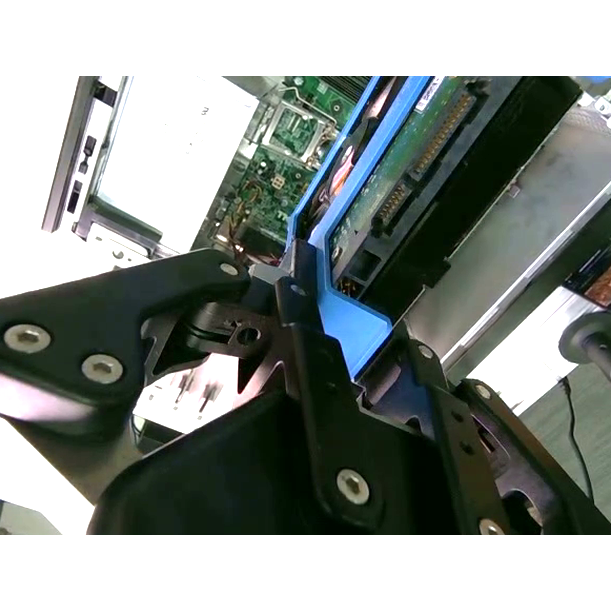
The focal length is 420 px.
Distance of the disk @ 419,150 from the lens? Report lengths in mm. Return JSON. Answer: {"value_mm": 116}
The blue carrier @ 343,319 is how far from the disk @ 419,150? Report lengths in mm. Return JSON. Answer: {"value_mm": 53}
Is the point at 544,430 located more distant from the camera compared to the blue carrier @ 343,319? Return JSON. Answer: {"value": true}
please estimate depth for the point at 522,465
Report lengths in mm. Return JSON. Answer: {"value_mm": 100}
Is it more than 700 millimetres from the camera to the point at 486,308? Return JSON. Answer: {"value": false}
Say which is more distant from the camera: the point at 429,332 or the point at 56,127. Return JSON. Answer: {"value": "point at 429,332"}
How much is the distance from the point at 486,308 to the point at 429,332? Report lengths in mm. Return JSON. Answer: {"value_mm": 94}
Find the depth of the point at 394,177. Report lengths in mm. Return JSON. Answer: {"value_mm": 123}
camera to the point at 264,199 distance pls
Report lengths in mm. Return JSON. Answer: {"value_mm": 448}
